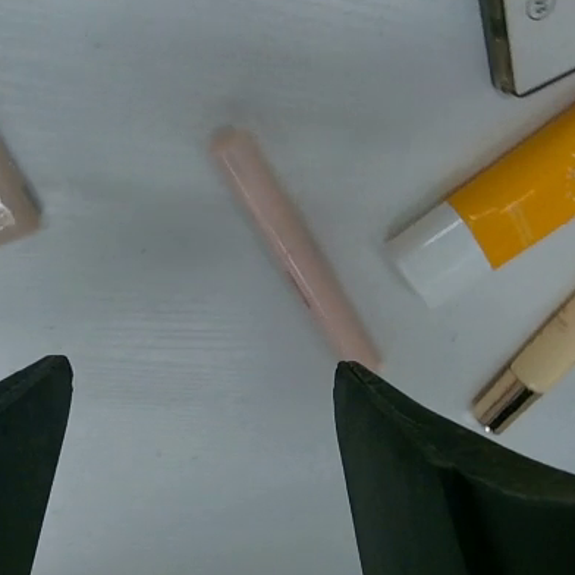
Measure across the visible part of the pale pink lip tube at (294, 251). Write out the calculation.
Physical span ~ 1.5 cm
Edges: (279, 261), (314, 240)
Span in the image = sqrt((314 - 279)**2 + (261 - 240)**2) = 41 px
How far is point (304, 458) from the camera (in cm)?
27.5
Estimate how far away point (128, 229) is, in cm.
18.9
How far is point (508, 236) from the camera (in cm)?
19.6
